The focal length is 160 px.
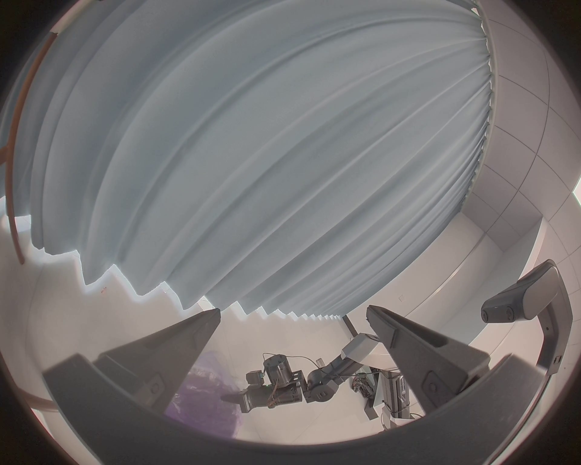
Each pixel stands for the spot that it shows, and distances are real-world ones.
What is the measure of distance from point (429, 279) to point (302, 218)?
2613 millimetres

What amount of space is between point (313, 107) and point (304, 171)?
0.177 metres

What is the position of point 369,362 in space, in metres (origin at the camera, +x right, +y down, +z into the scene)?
(0.162, 0.265, 0.243)

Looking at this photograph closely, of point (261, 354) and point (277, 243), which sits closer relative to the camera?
point (277, 243)

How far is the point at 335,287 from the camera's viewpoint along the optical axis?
1183 millimetres

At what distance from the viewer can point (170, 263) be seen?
0.456 m

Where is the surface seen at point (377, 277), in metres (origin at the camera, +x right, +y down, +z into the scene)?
(0.963, 0.487, 1.575)

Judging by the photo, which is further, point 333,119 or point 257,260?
point 257,260

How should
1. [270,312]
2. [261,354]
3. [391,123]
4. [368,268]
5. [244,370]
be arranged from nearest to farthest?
[391,123] < [244,370] < [261,354] < [270,312] < [368,268]

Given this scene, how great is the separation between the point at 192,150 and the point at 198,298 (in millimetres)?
528

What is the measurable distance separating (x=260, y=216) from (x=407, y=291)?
264.5cm

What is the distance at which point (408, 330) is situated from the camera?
0.051 meters

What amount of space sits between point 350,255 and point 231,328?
2.521 ft

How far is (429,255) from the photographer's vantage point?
199.1 cm

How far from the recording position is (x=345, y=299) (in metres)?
1.647

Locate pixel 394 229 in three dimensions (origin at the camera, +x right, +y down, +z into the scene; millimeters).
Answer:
(690, -28, 930)

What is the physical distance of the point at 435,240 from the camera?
2.012 m

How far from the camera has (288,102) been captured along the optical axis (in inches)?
10.93

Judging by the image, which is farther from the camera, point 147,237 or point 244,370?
point 244,370

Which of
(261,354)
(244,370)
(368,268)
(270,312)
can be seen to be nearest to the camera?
(244,370)

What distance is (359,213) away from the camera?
680mm

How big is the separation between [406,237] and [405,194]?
27.80 inches

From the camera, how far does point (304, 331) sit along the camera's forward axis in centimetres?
124.2
